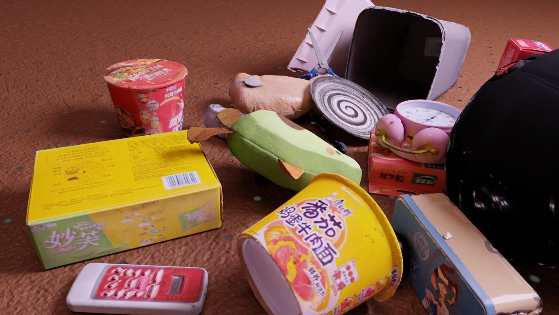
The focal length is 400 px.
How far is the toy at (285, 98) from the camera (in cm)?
79.3
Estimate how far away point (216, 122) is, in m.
0.675
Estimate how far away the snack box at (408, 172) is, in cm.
62.5
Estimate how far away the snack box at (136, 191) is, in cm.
51.5
